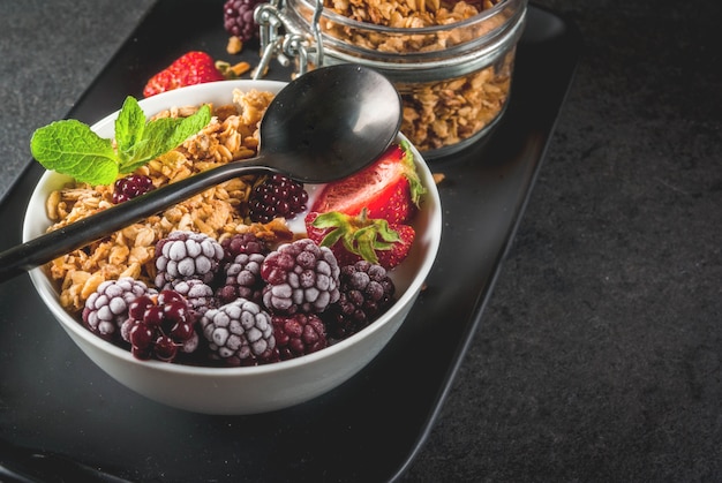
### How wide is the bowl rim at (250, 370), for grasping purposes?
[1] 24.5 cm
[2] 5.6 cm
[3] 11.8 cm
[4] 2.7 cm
3

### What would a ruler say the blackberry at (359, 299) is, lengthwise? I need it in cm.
2.5 cm.

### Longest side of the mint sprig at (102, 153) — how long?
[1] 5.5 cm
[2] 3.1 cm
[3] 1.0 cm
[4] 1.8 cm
1

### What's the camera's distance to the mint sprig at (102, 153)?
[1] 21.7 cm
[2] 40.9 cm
2

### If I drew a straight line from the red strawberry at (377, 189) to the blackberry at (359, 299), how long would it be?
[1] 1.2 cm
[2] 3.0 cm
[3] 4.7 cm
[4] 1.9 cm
3

